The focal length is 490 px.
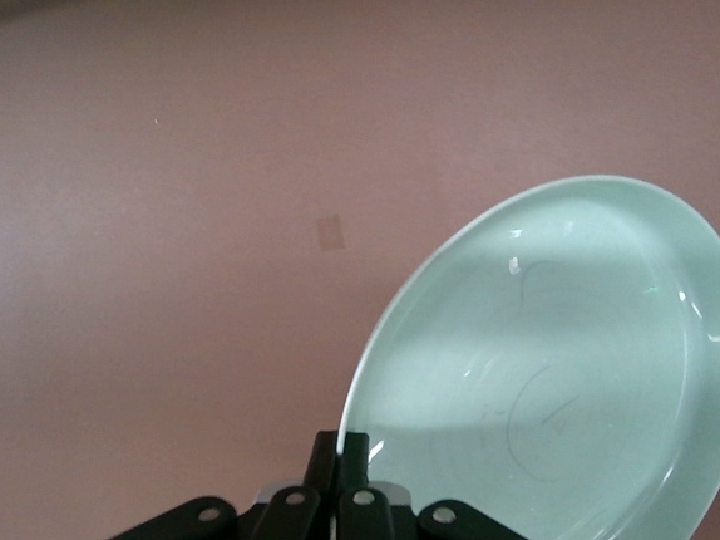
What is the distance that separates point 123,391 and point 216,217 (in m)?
0.224

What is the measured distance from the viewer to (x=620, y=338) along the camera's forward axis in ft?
0.581

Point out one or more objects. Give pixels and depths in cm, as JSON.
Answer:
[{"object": "green plate", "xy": [568, 373], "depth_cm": 17.5}]

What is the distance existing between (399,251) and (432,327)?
0.813 ft

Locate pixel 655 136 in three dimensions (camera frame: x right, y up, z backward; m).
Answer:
(0.205, 0.093, -0.331)

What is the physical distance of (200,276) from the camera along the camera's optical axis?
18.55 inches

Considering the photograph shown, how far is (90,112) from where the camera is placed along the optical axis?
1.615 ft

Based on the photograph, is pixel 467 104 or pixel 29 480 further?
pixel 29 480

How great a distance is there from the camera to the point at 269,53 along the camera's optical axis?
1.378 feet

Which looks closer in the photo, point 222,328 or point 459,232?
point 459,232

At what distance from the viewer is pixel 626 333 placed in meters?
0.177

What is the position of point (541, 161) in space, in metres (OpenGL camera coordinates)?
(0.134, 0.080, -0.357)

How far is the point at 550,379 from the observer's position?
0.174 metres

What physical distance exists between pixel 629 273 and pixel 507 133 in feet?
0.719

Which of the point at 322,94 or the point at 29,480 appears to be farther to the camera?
the point at 29,480

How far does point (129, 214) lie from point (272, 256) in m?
0.165

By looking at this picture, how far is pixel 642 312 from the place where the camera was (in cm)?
17.6

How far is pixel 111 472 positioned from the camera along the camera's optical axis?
21.36 inches
